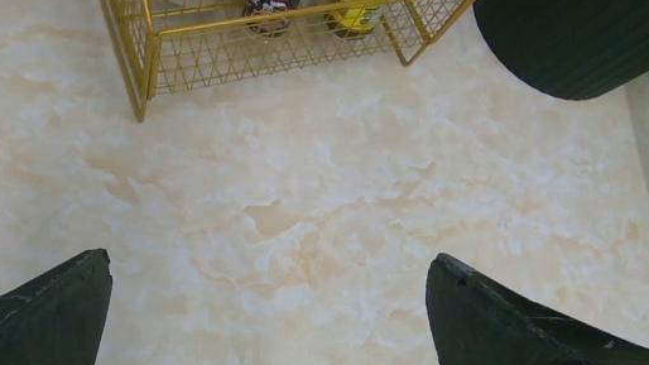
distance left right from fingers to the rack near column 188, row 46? 63 millimetres to the left to line up with the rack near column 188, row 46.
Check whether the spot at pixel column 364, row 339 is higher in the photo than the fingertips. No.
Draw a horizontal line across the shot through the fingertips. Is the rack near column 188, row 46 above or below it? The rack near column 188, row 46 appears above the fingertips in the shot.
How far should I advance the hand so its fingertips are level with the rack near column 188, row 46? Something like 309 millimetres.
